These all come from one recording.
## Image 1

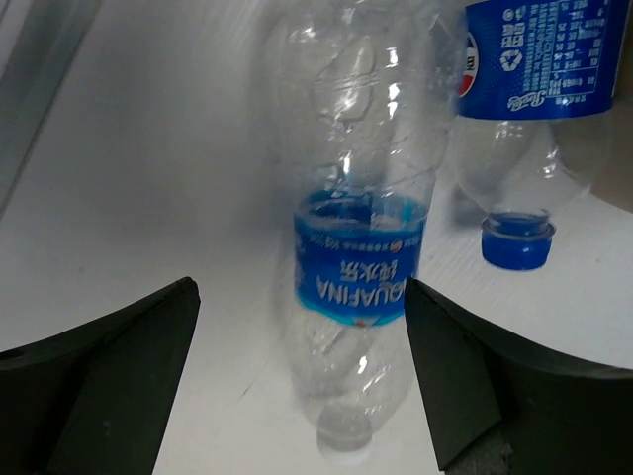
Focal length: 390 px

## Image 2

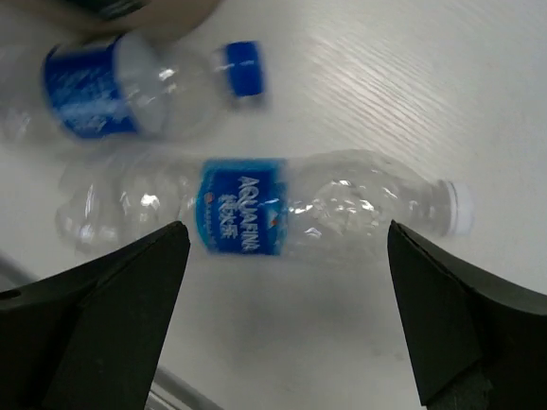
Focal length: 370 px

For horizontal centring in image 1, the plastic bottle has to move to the left.
